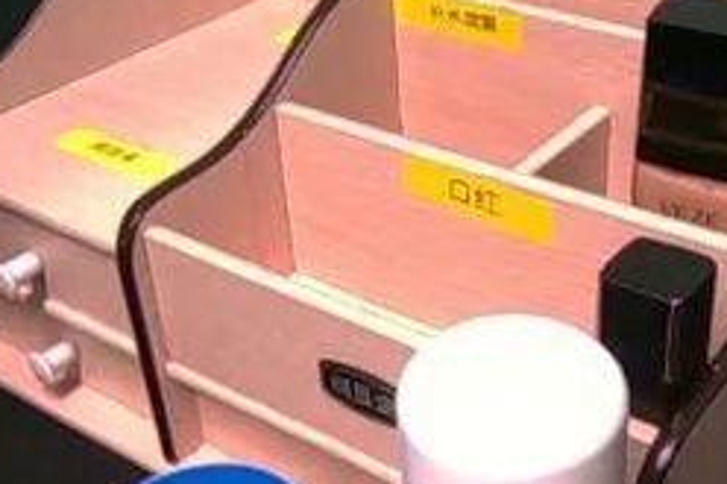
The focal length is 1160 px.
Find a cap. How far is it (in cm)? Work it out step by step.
Position in the image: (511, 400)
Edges: (403, 444), (625, 444)
Apparent size = 625 - 403 = 222 px
Actual size ≈ 3.3 cm
Depth = focal length * actual size / apparent size = 1160 * 3.3 / 222 = 17.2 cm
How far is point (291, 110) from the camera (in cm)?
34.5
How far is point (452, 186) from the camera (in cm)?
31.7
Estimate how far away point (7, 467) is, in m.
0.370
